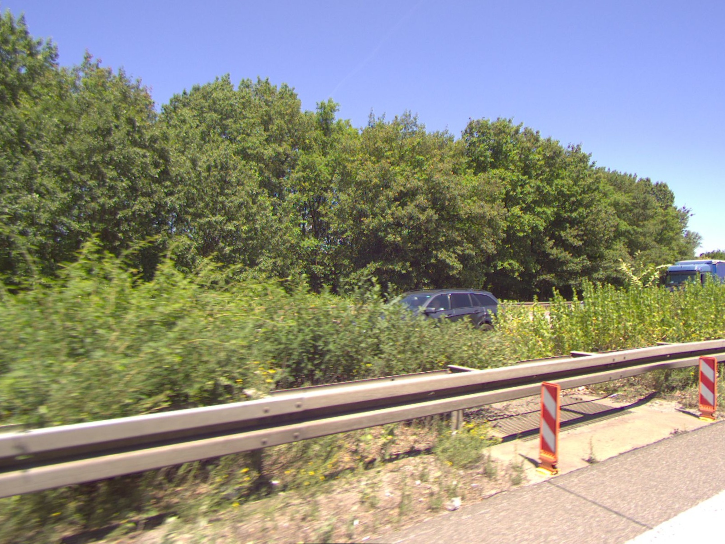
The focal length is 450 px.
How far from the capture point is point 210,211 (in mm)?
28860

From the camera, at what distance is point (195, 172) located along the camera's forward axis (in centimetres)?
2755

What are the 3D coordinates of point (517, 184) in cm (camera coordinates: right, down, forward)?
(1628, -885, 4790)

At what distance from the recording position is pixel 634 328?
6910mm

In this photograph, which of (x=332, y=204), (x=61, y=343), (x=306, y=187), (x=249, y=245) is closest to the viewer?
(x=61, y=343)

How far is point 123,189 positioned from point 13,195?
5151 millimetres

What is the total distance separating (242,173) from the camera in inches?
1314

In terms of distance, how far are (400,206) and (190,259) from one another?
1861 cm

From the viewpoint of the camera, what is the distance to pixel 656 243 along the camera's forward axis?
6751cm

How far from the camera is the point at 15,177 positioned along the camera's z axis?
21.0 m

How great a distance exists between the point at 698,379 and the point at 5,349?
689 cm

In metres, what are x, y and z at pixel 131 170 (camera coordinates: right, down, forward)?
(-11.51, -4.85, 21.74)

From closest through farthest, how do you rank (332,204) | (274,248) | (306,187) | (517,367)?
(517,367) → (274,248) → (332,204) → (306,187)

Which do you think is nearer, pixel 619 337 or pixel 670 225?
pixel 619 337

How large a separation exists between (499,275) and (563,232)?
811 centimetres

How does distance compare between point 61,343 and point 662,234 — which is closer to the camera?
point 61,343

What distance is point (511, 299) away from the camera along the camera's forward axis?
7522mm

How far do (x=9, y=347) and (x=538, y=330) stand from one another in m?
6.96

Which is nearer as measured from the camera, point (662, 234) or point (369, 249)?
point (369, 249)

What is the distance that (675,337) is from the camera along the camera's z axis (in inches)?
272

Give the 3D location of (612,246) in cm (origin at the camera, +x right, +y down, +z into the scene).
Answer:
(3201, -317, 5880)

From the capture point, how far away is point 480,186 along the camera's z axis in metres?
42.4

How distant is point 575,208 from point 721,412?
165ft
